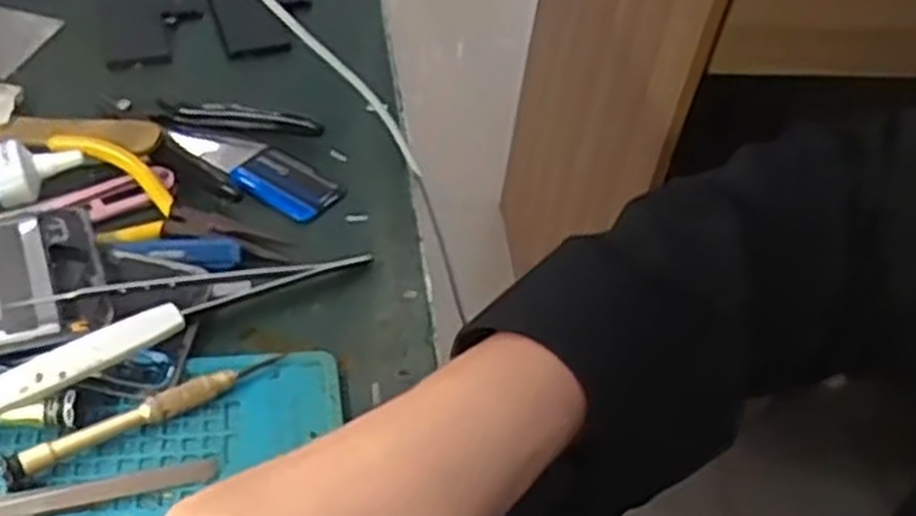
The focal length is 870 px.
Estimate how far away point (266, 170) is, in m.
0.44
